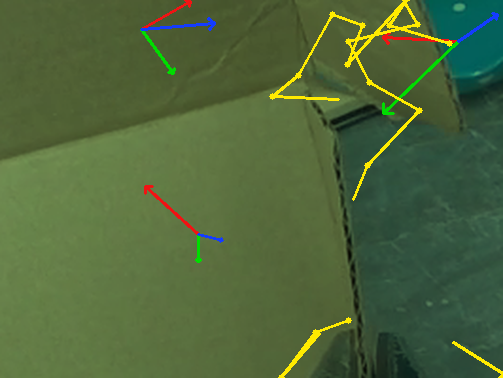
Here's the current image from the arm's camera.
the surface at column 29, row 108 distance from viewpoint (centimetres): 17.1
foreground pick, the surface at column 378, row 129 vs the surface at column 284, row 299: surface at column 284, row 299
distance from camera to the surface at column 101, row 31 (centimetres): 16.0
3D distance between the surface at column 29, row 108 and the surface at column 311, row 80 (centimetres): 6.2
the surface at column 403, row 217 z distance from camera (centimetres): 36.5
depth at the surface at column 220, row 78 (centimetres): 17.4
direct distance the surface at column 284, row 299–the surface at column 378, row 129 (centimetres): 25.3
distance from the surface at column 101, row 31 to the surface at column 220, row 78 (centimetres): 2.8
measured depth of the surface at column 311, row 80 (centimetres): 17.8
